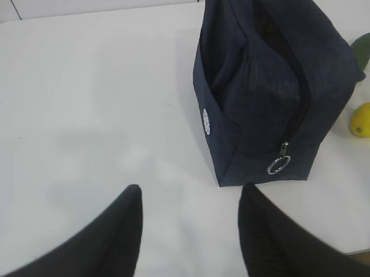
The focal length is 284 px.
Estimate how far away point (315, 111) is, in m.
0.26
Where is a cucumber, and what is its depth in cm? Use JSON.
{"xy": [363, 48], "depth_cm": 49.2}
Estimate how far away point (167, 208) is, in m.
0.35
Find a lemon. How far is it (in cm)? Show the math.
Pixel: (361, 119)
Opposite edges: (360, 105), (360, 136)
Size in the image = 136 − 105 = 31 px
Real size ≈ 4.5 cm
Distance from the camera = focal length × real size ÷ size in the image = 284 × 4.5 ÷ 31 = 41.2 cm
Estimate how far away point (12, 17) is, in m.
0.58
